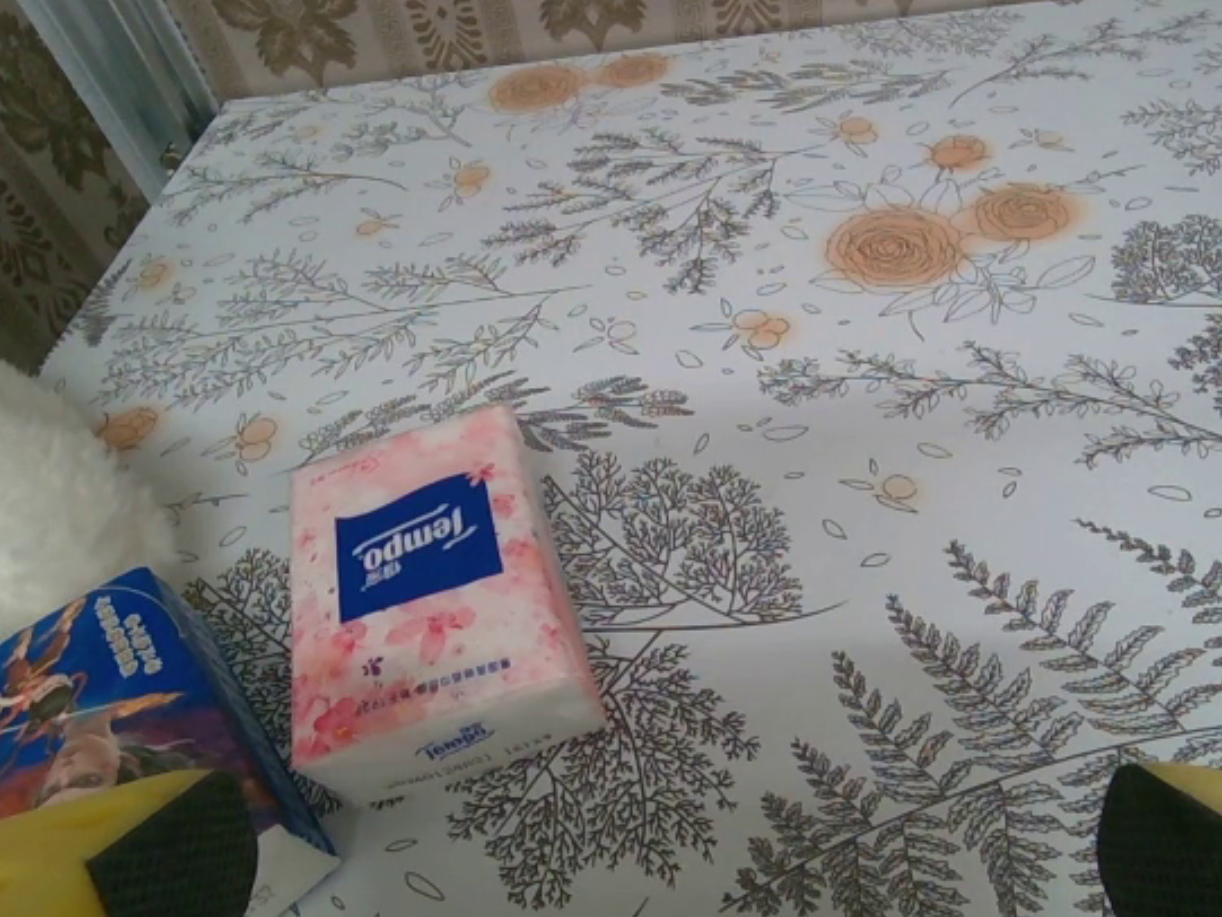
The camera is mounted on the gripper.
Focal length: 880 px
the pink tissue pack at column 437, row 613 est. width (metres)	0.05
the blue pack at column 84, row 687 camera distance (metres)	0.17
